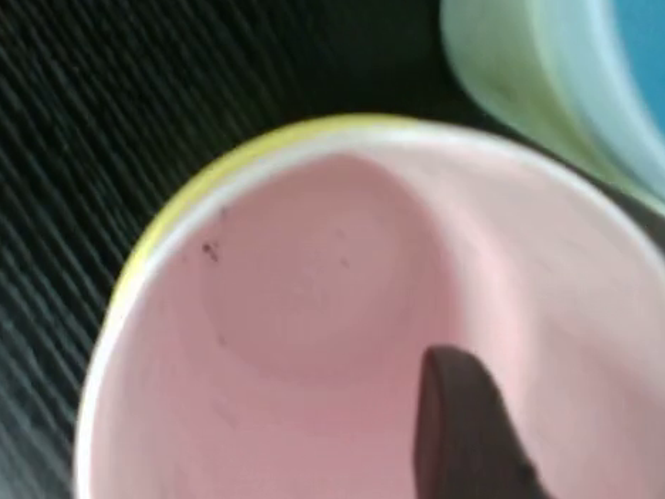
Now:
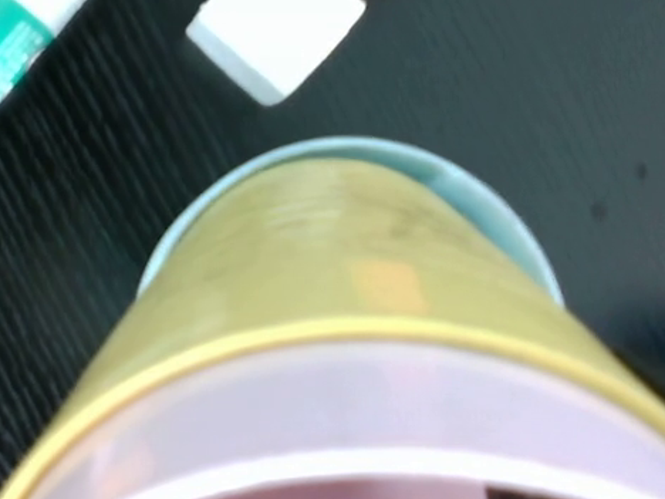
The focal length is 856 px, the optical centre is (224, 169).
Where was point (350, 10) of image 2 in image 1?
out of view
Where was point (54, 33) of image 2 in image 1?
out of view
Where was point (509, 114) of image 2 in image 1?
out of view
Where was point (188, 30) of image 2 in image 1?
out of view
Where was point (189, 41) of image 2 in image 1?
out of view
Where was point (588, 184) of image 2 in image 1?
out of view
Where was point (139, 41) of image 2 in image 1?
out of view
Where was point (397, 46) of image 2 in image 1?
out of view
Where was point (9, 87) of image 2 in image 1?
out of view
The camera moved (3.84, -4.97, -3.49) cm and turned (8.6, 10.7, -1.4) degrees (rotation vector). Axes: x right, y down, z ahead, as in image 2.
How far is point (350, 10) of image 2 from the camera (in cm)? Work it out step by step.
In image 1: out of view, so can't triangulate
Depth ≈ 23.2 cm
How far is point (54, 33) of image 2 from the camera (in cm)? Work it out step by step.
In image 1: out of view, so can't triangulate
Depth ≈ 23.2 cm
